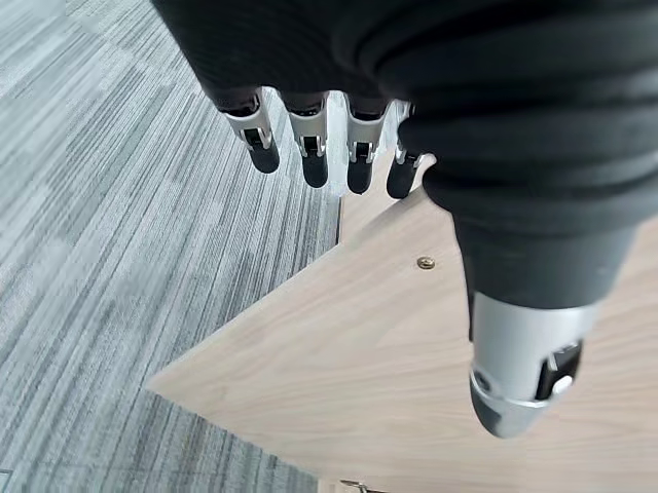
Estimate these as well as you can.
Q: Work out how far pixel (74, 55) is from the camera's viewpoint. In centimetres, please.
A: 76.2 cm
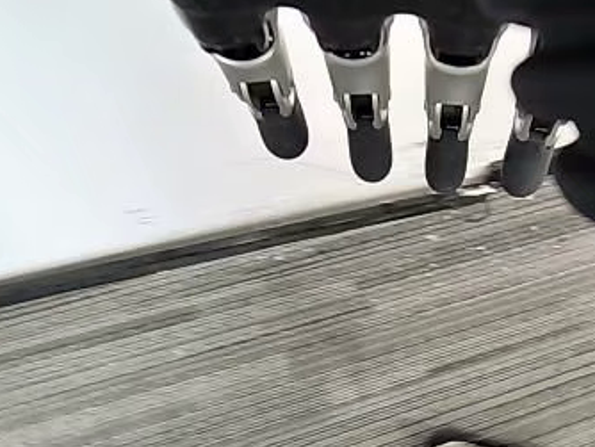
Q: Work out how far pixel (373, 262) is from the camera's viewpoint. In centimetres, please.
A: 64.0 cm
